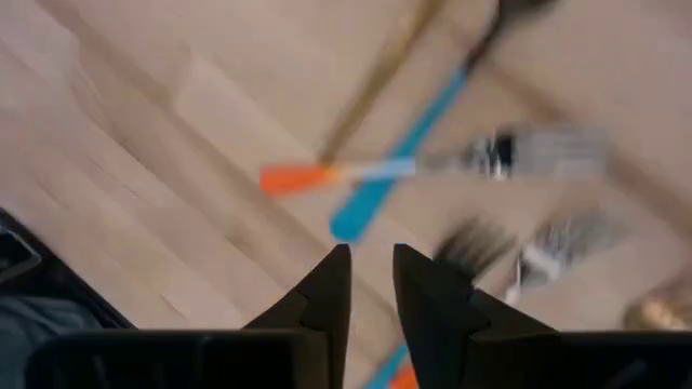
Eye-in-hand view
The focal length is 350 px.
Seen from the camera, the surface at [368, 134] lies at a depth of 0.182 m.
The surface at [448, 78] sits 0.161 m from the camera.
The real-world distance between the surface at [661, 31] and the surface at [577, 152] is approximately 0.051 m.
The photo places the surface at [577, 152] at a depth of 0.154 m.
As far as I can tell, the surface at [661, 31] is 0.132 m from the camera.
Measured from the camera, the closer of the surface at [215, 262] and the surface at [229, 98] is the surface at [229, 98].
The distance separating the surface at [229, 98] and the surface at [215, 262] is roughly 0.116 m.
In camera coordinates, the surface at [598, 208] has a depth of 0.158 m.
